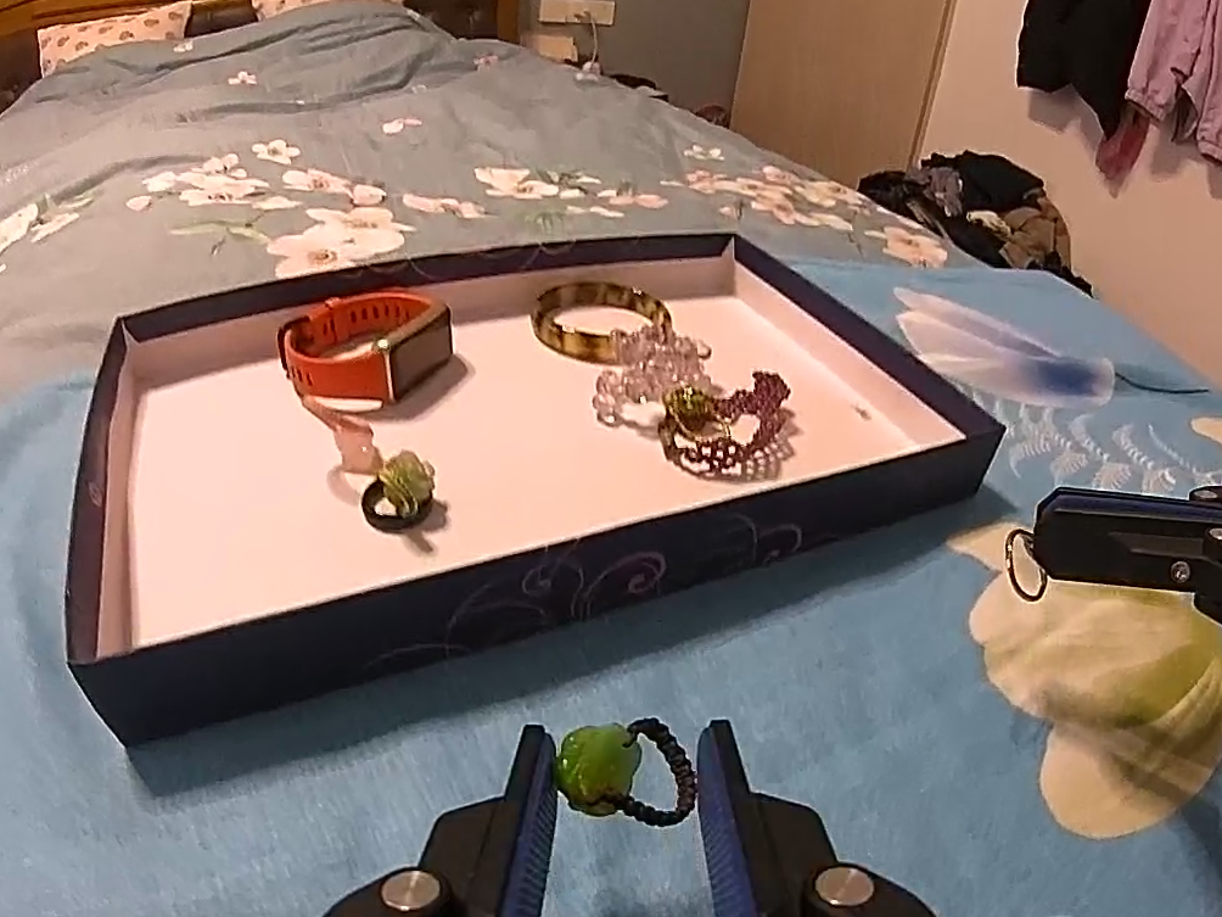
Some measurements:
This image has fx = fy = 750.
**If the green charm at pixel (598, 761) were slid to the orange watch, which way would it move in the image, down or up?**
up

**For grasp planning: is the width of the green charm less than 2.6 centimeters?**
yes

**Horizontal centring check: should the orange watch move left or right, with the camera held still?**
right

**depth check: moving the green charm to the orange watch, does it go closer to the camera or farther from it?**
farther

